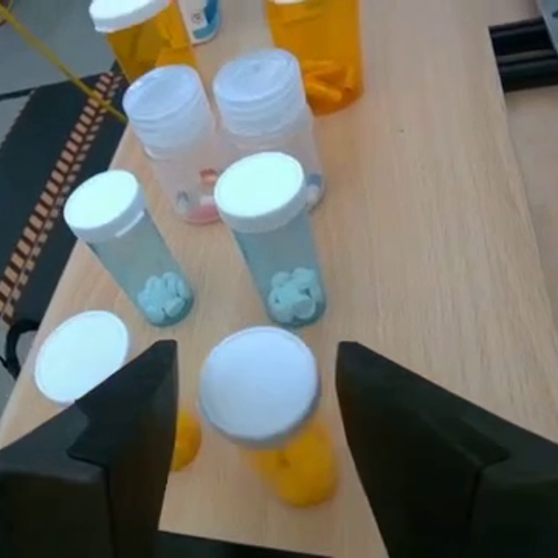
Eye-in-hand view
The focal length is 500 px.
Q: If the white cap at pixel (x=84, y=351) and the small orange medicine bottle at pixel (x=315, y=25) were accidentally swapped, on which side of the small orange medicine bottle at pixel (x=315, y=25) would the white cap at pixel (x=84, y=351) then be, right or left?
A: right
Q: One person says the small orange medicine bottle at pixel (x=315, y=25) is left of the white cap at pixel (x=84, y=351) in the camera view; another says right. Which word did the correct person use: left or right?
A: right
